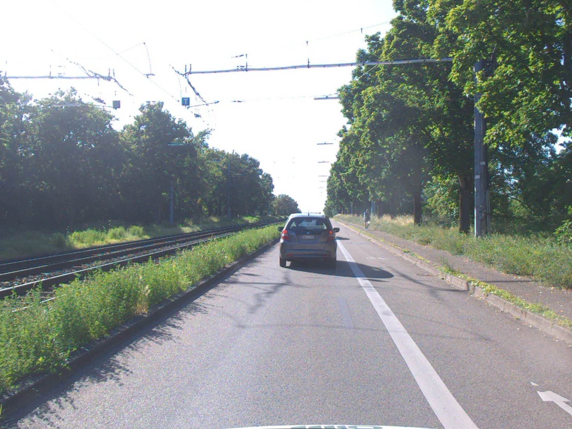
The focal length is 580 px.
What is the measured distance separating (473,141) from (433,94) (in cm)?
266

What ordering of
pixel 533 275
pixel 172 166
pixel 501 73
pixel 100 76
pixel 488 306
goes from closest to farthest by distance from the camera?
pixel 488 306
pixel 533 275
pixel 501 73
pixel 100 76
pixel 172 166

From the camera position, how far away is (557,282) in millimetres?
11116

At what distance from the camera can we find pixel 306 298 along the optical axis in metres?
10.5

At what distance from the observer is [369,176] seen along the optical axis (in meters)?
50.9

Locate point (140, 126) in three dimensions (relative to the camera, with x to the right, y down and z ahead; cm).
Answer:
(-1699, -975, 6799)

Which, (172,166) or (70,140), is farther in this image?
(172,166)

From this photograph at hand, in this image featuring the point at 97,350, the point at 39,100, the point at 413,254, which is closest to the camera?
the point at 97,350

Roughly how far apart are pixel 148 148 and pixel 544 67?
55.7 m

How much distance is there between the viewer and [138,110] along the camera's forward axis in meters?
66.3

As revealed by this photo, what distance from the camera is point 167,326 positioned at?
7.90 metres

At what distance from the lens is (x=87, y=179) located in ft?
176

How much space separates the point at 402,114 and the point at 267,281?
43.9 feet

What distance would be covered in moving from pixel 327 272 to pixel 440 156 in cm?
1157

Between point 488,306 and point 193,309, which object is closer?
point 193,309

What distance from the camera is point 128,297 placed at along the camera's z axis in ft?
26.2

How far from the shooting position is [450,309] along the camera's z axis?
958 centimetres

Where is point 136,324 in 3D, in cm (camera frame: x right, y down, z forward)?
(-190, 133, 739)

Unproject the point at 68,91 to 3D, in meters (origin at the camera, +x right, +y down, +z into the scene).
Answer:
(-20.74, -11.24, 55.89)

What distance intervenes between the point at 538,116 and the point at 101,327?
36.9 ft

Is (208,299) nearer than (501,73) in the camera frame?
Yes

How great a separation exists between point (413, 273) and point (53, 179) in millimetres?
41432

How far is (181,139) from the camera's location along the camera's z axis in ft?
219
